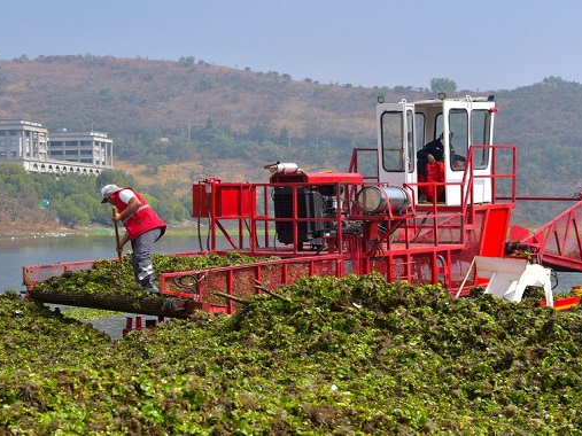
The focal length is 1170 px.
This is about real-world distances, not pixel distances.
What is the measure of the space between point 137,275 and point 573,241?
923 cm

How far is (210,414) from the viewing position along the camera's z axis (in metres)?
8.51

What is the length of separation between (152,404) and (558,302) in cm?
1128

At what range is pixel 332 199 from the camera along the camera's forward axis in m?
18.5

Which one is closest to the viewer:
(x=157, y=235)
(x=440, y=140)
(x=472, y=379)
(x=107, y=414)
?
(x=107, y=414)

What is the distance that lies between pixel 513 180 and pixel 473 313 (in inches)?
310

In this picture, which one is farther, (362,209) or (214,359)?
(362,209)

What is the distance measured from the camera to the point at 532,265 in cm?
1703

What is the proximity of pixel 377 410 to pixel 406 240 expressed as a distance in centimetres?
886

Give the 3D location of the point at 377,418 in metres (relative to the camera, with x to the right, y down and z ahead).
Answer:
(0.68, 1.58, 9.23)

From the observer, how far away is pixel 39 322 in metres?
15.4

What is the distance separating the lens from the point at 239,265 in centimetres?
1546

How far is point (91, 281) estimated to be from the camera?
1627cm

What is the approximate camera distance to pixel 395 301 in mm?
13544

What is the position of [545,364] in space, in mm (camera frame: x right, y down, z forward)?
(2520, 1448, 11587)

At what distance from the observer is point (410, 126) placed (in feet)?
66.4

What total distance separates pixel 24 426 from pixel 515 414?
4.49m

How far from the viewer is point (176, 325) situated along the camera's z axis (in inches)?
551

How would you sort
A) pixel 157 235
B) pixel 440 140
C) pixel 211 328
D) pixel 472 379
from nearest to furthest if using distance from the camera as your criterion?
pixel 472 379 < pixel 211 328 < pixel 157 235 < pixel 440 140

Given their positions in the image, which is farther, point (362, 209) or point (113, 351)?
point (362, 209)

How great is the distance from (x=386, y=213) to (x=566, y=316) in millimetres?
5016

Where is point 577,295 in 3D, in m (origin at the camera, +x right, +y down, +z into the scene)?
(4.93, 1.33, 20.16)

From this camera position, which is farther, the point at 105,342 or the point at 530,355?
the point at 105,342
